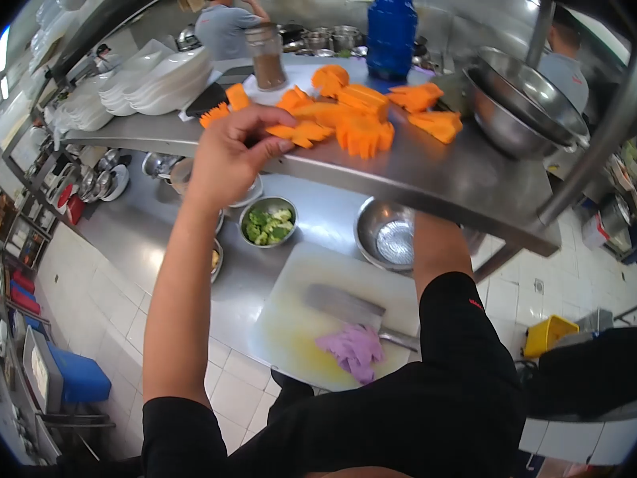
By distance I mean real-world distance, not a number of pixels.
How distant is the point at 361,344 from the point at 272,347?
23.3 cm

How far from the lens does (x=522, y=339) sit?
3.904 ft

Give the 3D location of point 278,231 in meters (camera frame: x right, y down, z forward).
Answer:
(-0.113, -0.020, 0.684)

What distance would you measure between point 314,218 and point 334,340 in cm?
39.4

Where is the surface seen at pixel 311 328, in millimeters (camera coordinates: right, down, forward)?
(-18, 219, 574)

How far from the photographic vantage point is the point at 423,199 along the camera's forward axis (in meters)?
0.224

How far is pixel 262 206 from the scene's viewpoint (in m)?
0.747

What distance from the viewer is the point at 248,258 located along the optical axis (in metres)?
0.731

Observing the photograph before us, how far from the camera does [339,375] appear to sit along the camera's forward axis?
509 millimetres

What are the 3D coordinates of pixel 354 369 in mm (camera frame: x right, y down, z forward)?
(81, 297, 497)

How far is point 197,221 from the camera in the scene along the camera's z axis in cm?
21.6

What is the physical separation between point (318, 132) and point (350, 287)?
45.8cm

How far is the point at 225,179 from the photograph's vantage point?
8.22 inches

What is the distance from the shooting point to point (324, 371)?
524mm

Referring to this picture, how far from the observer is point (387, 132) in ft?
0.723

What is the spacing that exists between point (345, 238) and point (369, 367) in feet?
1.271
